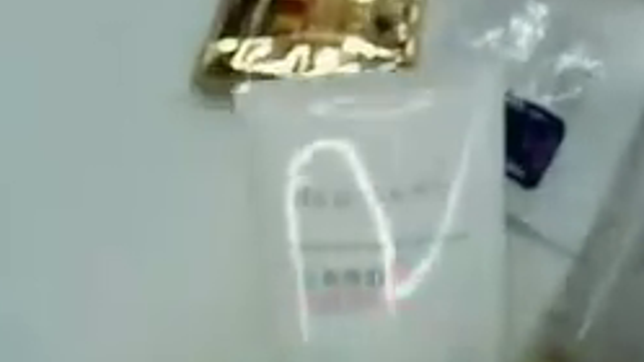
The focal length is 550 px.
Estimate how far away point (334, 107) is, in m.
0.101
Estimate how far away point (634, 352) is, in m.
0.113
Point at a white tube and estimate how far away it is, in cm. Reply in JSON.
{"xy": [381, 166], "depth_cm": 9.9}
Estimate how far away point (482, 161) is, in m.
0.103
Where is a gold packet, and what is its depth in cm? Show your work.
Location: (316, 3)
Opposite edges: (221, 4), (419, 23)
Span in pixels = √((419 - 221)² + (23 - 4)²) = 199 px
Actual span ≈ 6.3 cm
Distance from the camera = focal length · actual span / span in pixels = 550 · 6.3 / 199 = 17.4 cm
